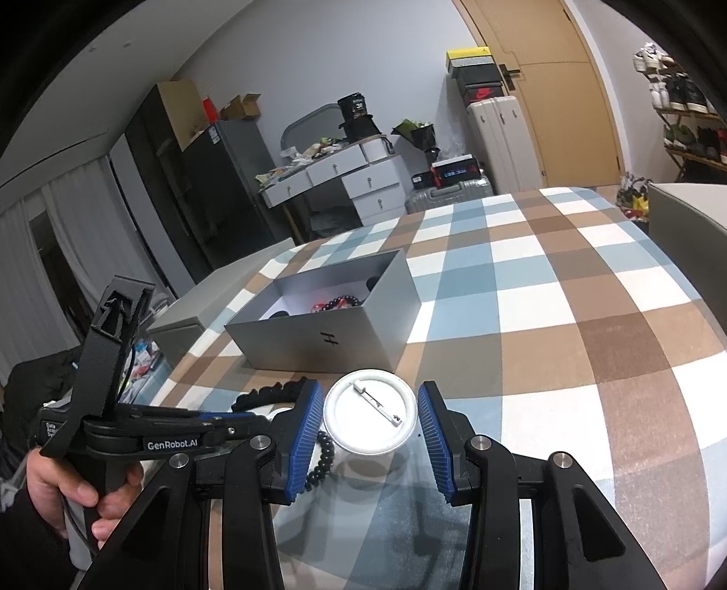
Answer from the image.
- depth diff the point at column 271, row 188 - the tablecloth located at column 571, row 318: 1.7 m
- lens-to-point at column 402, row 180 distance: 1.7 m
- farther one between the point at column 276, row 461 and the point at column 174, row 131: The point at column 174, row 131
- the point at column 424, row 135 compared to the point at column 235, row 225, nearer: The point at column 424, row 135
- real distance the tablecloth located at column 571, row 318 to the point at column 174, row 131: 2.8 m
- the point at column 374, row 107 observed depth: 1.8 m
